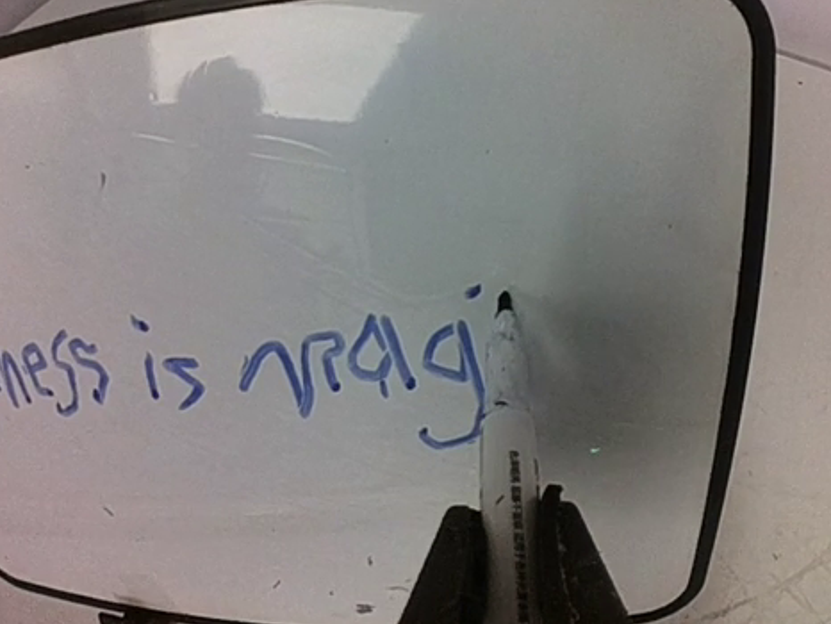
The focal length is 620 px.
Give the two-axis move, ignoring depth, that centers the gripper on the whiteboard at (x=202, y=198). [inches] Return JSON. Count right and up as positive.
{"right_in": -2.7, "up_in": 1.5}
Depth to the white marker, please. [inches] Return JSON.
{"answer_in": 3.5}
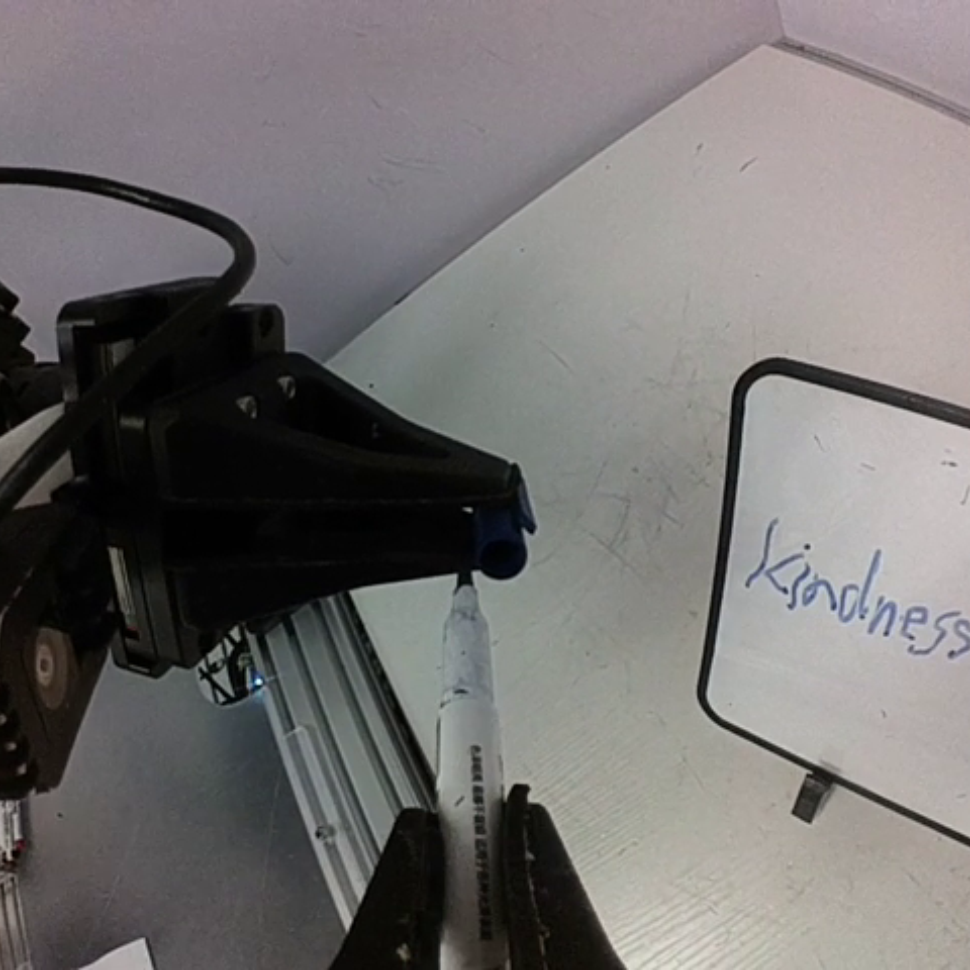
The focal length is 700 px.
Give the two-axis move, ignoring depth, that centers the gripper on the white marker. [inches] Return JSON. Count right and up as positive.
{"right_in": -0.1, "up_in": 0.4}
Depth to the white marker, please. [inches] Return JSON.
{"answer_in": 3.6}
